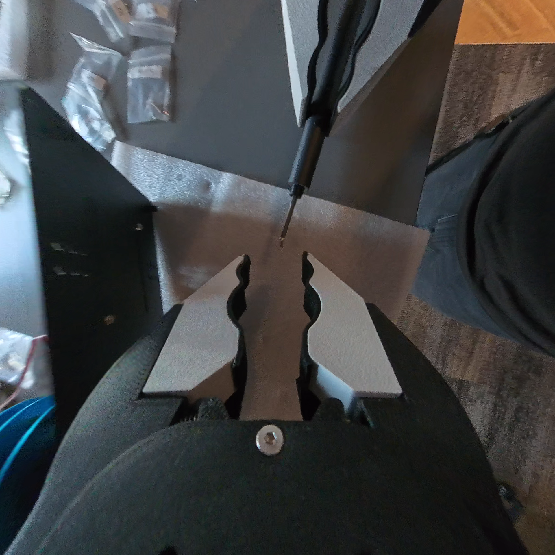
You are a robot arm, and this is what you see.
How far is the surface at (397, 47) from where the picture was taken?
0.121 m

Estimate depth: the surface at (0, 210).
0.254 m

Work out how far the surface at (548, 126) is from the camera's viewpoint.
0.233 m

What's the range from the camera to the surface at (552, 319)?
0.223 m

What distance is the surface at (516, 261) from the camera at?
0.245 m

the depth at the surface at (485, 393)?
1.104 m

For this image, determine the depth of the surface at (544, 107).
0.254 m

